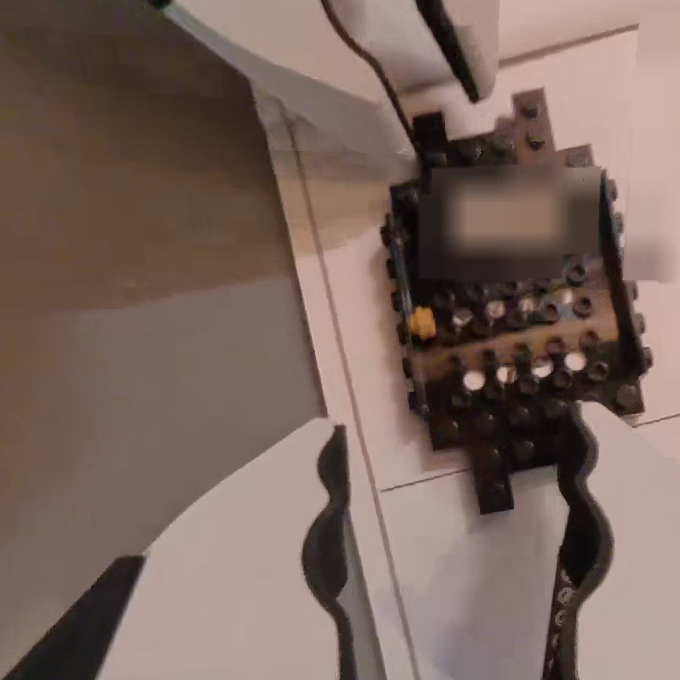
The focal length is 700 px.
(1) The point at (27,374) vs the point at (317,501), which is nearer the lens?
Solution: point at (317,501)
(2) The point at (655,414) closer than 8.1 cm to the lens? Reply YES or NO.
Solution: NO
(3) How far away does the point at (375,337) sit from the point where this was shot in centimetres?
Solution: 18
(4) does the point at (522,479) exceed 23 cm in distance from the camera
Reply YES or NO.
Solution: NO
